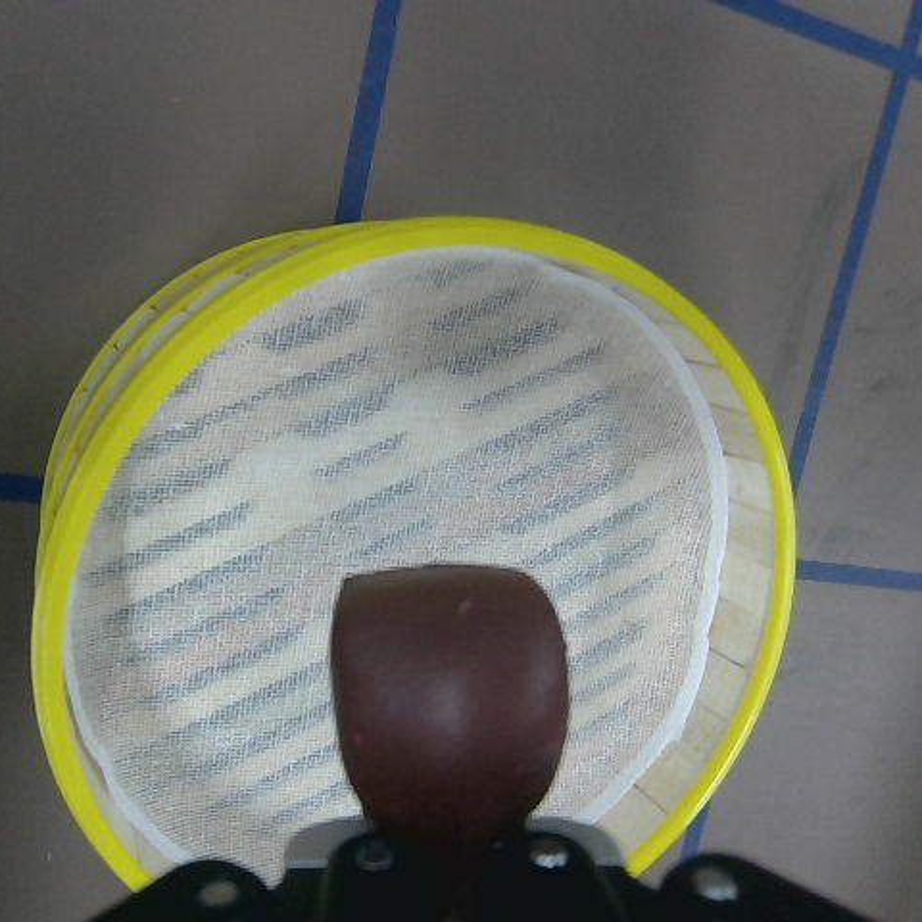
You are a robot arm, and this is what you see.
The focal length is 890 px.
Q: Is the bun at [448, 700] less than 6 centimetres from the gripper's fingertips?
A. No
B. Yes
A: B.
